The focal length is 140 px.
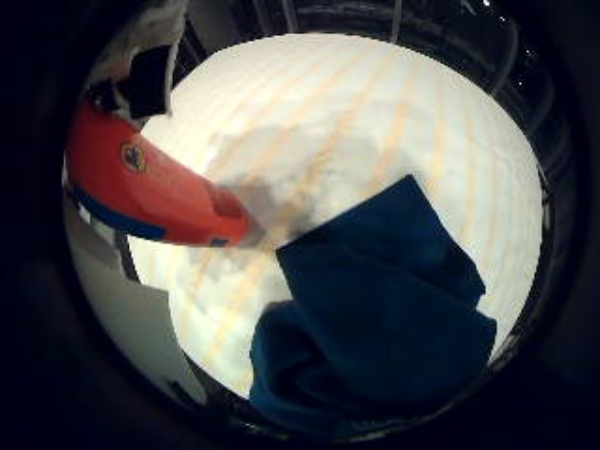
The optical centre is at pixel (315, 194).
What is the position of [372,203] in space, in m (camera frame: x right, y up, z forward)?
(0.054, -0.019, 0.137)

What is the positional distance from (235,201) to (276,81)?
268mm

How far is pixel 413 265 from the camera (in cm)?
11.0

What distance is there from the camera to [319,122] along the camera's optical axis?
19.2 centimetres

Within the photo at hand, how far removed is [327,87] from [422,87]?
205mm

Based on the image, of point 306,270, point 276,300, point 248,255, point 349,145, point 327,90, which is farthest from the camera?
point 327,90

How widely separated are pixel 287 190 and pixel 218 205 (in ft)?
0.25

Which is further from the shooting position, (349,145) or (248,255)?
(349,145)

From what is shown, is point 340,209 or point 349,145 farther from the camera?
point 349,145

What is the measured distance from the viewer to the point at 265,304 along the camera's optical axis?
11.3 centimetres

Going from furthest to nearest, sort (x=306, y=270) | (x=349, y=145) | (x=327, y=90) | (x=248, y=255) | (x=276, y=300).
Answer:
(x=327, y=90) → (x=349, y=145) → (x=248, y=255) → (x=276, y=300) → (x=306, y=270)

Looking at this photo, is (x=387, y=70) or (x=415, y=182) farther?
(x=387, y=70)

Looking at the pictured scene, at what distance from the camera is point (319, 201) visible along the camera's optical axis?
5.90 inches

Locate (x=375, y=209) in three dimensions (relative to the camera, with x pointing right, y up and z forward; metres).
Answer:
(0.057, -0.025, 0.135)

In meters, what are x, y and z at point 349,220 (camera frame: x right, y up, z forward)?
(0.030, -0.035, 0.134)

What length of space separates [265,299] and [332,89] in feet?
1.04

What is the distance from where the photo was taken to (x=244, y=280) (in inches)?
4.91

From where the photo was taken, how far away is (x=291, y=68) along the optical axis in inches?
10.79

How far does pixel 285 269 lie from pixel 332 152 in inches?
5.28

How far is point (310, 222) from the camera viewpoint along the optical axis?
0.469ft

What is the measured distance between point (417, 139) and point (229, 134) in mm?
292

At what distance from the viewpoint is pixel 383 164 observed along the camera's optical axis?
0.521 feet

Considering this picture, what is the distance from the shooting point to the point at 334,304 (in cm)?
6.9
